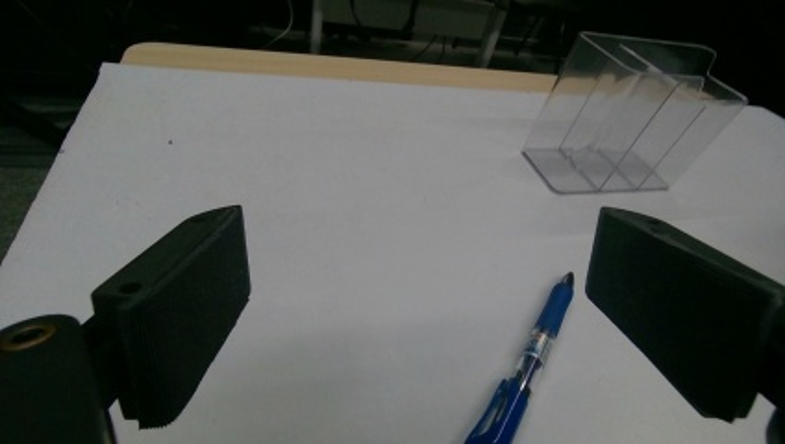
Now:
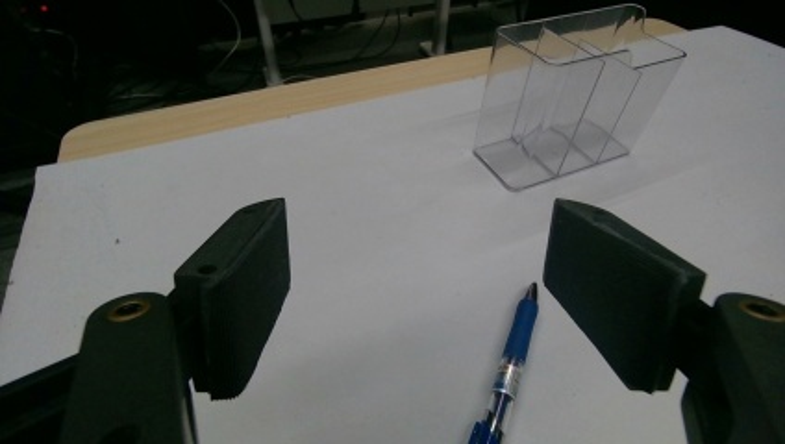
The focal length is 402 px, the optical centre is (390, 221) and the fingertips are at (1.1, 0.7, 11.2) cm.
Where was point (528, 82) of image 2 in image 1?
[585, 106]
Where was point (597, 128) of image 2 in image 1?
[640, 162]
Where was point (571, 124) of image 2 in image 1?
[618, 152]
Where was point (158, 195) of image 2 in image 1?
[215, 114]
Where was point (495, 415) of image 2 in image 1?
[525, 375]
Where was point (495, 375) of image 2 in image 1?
[527, 341]
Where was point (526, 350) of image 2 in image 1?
[559, 326]
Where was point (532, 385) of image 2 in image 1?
[559, 363]
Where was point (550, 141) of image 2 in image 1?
[596, 161]
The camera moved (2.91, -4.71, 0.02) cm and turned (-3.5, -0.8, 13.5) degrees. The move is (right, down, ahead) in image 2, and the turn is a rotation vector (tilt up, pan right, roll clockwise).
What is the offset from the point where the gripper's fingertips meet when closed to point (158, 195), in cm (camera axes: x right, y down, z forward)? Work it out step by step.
Match in image 1: (215, 114)
Lens distortion: small
With the camera's turn undone = (215, 114) rotated by (3.5, 0.8, -13.5) degrees = (196, 132)
Disparity in y = 132 - 195 = -63 px
Pixels from centre = 132 - 221 = -89 px
Depth = (focal length × move down - pixels from centre × move ahead) / disparity = (402 × (-4.71) - (-89) × 0.02) / (-63) = (-1893.42 - (-1.78)) / (-63) = -1891.64 / (-63) = 30.0 cm
Right of the camera ≈ -17.5 cm
Down from the camera ≈ -2.0 cm
From the fingertips = (right, down, depth) - fingertips = (-17.5, -2.0, 30.0) - (1.1, 0.7, 11.2) = (-18.6, -2.7, 18.8) cm
Between the fingers? no
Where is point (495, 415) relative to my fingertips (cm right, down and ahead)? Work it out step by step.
Match in image 1: (525, 375)
Lens distortion: small
With the camera's turn undone = (525, 375) rotated by (3.5, 0.8, -13.5) degrees = (558, 313)
Disparity in y = 313 - 415 = -102 px
Pixels from centre = 313 - 221 = 92 px
Depth = (focal length × move down - pixels from centre × move ahead) / disparity = (402 × (-4.71) - 92 × 0.02) / (-102) = (-1893.42 - 1.84) / (-102) = -1895.26 / (-102) = 18.6 cm
Right of the camera = (x - centre x) × depth / focal length = (495 - 390) × 18.6 / 402 = 4.9 cm
Down from the camera = (y - centre y) × depth / focal length = (415 - 221) × 18.6 / 402 = 9.0 cm
From the fingertips = (right, down, depth) - fingertips = (4.9, 9.0, 18.6) - (1.1, 0.7, 11.2) = (3.8, 8.3, 7.4) cm
Between the fingers? no
